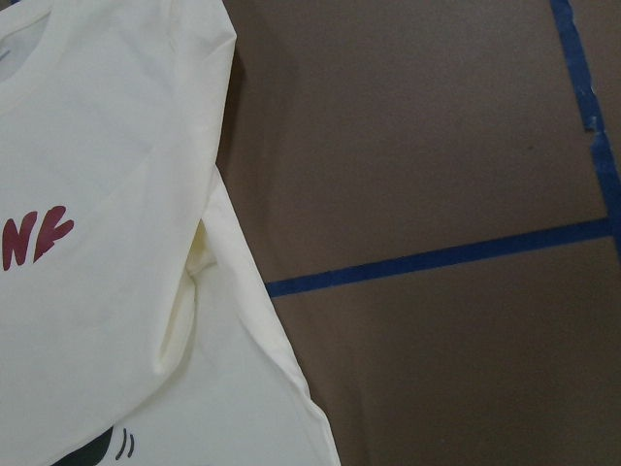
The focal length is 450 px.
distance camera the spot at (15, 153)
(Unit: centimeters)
37.3
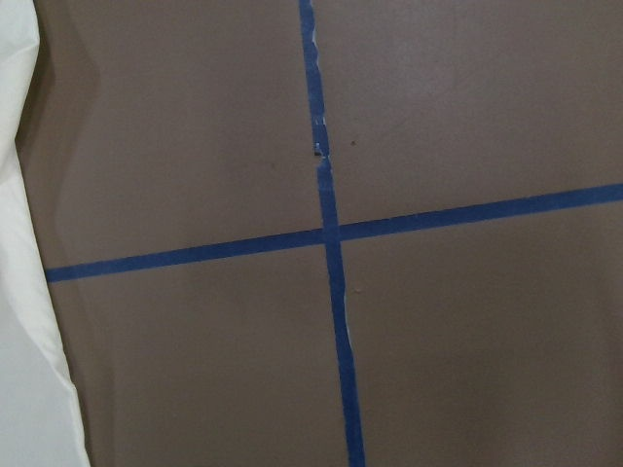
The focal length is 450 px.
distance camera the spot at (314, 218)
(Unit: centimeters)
29.1
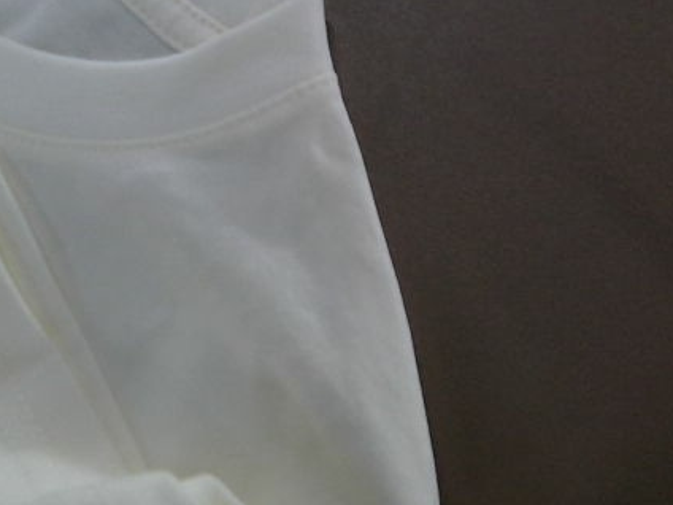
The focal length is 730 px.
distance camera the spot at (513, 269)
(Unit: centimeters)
16.3
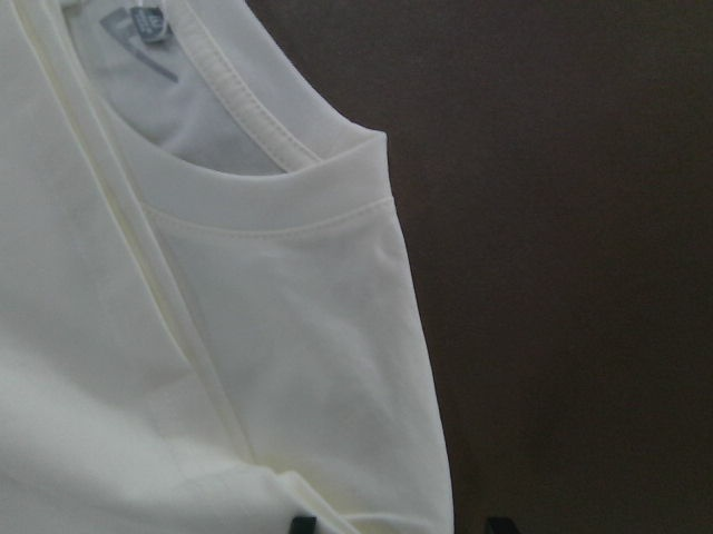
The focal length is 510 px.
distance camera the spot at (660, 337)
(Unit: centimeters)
17.0
